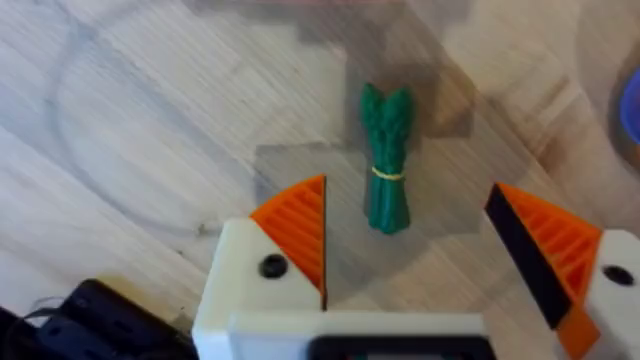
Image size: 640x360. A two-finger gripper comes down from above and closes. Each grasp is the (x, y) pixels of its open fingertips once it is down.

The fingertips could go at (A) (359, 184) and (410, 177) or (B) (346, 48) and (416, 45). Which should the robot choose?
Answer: A

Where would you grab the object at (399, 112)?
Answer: [[353, 161], [415, 155]]

